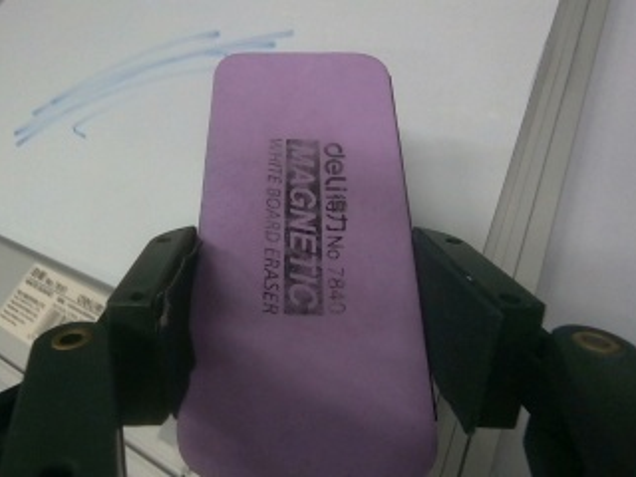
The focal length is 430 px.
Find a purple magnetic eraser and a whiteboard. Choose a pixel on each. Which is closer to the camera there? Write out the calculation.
Purple magnetic eraser: pixel (309, 404), depth ≈ 8.2 cm
Whiteboard: pixel (80, 183), depth ≈ 22.5 cm
Comparison: 8.2 < 22.5
Closer: purple magnetic eraser
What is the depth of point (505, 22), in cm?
18.8
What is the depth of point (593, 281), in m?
0.136
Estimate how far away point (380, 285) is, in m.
0.089
